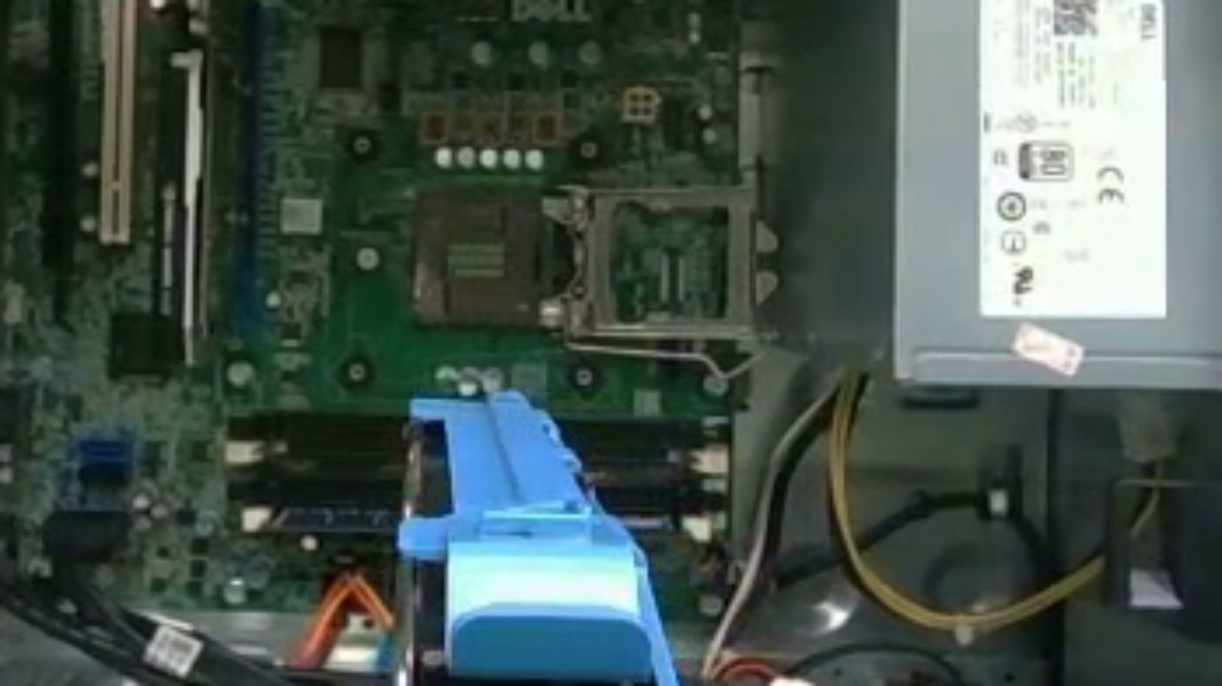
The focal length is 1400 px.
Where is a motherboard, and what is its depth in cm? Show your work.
Pixel: (334, 183)
Edges: (9, 238), (761, 267)
Size in pixels = √((761 - 9)² + (267 - 238)²) = 753 px
Real size ≈ 24.5 cm
Depth = focal length × real size / size in pixels = 1400 × 24.5 / 753 = 45.6 cm
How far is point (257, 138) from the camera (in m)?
0.454
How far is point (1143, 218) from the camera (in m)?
0.315
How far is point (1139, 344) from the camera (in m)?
0.315
